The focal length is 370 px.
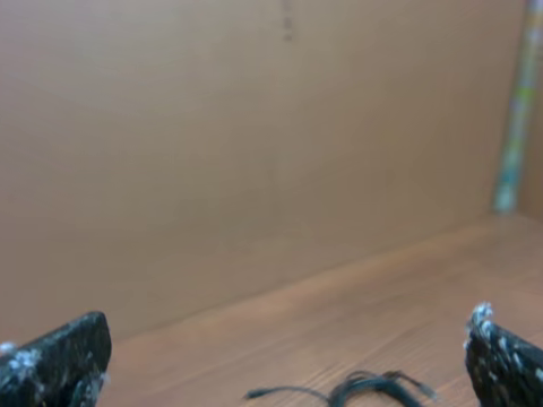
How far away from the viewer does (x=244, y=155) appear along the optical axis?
0.701 m

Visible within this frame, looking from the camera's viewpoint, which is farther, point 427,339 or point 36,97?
point 427,339

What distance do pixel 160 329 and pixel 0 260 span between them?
293mm

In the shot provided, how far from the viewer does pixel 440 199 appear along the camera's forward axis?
0.941 meters

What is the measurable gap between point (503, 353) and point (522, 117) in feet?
3.561

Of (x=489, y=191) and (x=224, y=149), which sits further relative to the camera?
(x=489, y=191)

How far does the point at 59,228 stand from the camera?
2.018 feet

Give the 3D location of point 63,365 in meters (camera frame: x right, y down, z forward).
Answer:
(-0.044, 0.034, 0.080)

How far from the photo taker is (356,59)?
72.8 cm

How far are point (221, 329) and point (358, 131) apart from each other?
0.493 metres

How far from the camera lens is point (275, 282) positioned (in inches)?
32.00

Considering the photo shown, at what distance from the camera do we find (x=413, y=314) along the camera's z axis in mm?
690

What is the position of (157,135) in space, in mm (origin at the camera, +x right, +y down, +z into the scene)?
(-191, -115, 631)

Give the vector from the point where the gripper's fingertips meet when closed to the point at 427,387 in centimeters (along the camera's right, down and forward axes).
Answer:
(23.2, 24.6, 44.7)

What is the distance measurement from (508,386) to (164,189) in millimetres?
636

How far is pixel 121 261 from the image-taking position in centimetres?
66.9

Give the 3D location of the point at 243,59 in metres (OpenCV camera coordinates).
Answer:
(-0.048, -0.252, 0.644)

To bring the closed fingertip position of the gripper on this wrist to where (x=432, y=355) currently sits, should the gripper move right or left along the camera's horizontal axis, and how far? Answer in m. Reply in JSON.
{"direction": "right", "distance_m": 0.264}

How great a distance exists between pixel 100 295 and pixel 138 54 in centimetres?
41.8

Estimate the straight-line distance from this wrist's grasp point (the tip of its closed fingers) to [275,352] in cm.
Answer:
59.2

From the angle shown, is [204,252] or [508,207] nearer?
[204,252]

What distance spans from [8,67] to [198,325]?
523 millimetres

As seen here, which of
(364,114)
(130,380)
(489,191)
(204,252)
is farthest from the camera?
(489,191)

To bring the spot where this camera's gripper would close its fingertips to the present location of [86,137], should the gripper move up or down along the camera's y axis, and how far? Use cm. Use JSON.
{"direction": "up", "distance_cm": 13.8}

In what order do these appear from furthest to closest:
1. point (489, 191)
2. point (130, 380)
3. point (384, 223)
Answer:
point (489, 191), point (384, 223), point (130, 380)

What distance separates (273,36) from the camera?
0.649m

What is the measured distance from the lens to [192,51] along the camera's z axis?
60.8 cm
